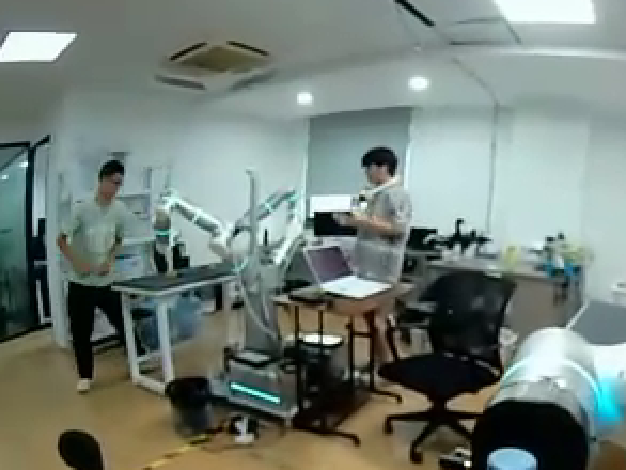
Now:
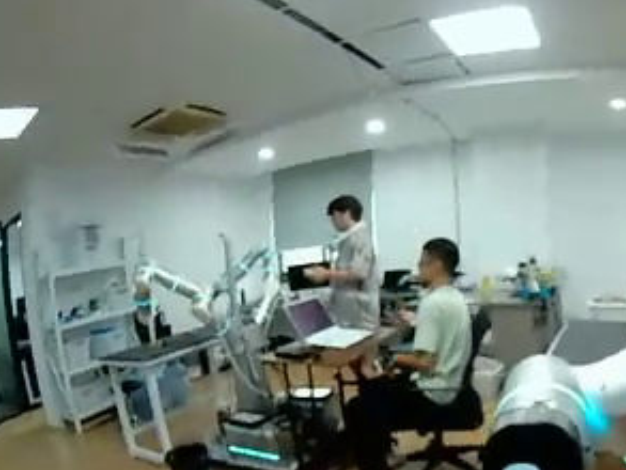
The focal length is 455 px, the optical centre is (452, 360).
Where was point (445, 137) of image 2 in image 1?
[488, 102]
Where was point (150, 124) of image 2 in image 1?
[189, 58]
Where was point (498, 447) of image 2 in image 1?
[493, 423]
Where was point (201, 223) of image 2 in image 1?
[232, 160]
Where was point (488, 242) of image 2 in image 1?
[518, 212]
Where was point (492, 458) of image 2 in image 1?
[483, 436]
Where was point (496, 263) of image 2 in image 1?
[524, 234]
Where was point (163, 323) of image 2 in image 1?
[181, 254]
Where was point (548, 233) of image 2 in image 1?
[580, 212]
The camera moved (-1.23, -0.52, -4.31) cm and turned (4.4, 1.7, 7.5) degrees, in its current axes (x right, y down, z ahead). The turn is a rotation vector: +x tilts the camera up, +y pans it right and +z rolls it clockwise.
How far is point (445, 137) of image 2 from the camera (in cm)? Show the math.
In image 1: (488, 102)
Lens distortion: too large to triangulate
Depth by eye ≈ 477.9 cm
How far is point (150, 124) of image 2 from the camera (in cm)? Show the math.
In image 1: (189, 58)
Lens distortion: too large to triangulate
Depth by eye ≈ 283.1 cm
